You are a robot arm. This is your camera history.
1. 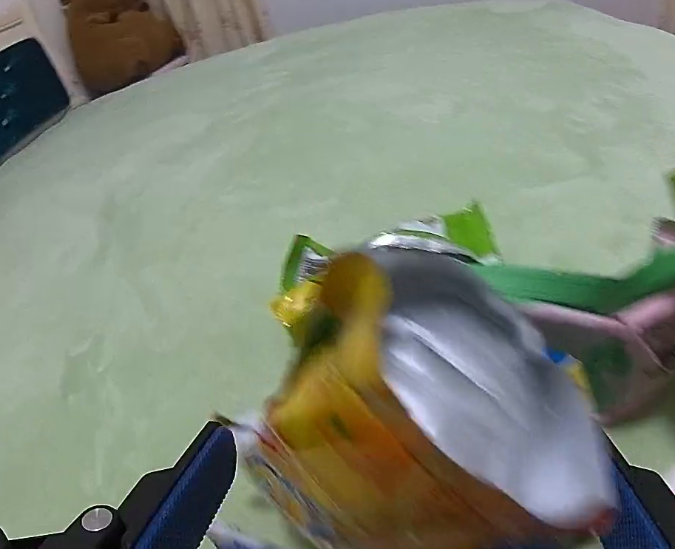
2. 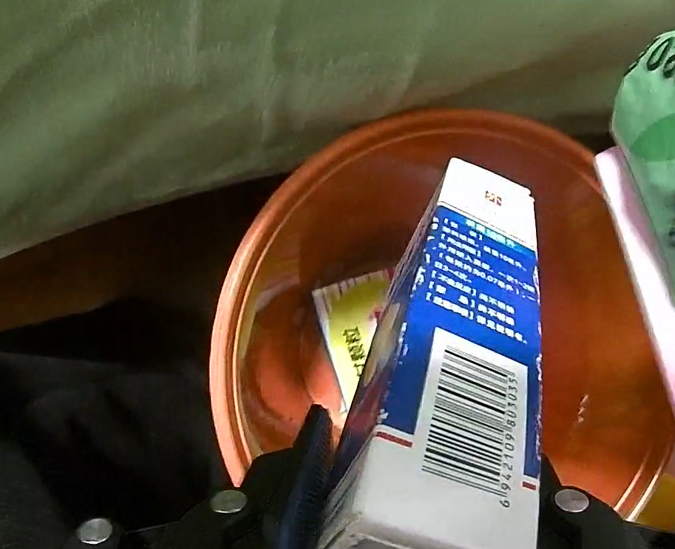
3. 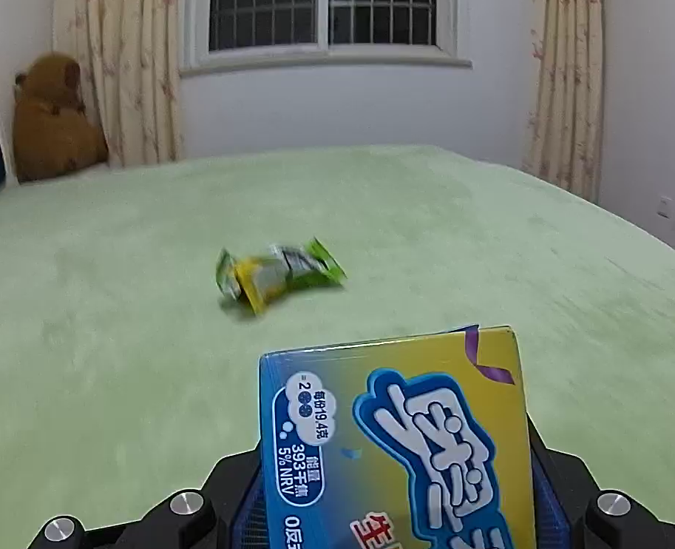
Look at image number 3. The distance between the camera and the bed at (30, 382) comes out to 33.9 cm.
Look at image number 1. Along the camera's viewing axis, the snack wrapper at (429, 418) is 7.2 cm out.
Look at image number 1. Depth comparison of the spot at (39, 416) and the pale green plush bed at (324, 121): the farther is the pale green plush bed at (324, 121).
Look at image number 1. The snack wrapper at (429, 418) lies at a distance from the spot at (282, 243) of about 28.9 cm.
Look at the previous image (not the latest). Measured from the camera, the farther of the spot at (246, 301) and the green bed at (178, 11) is the spot at (246, 301).
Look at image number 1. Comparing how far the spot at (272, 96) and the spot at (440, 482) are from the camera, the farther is the spot at (272, 96).
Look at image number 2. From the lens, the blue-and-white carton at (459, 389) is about 7.5 cm away.
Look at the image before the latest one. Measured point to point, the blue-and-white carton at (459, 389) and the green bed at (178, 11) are 10.1 cm apart.
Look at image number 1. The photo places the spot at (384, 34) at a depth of 96.8 cm.
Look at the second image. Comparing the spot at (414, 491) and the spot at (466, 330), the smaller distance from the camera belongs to the spot at (414, 491).
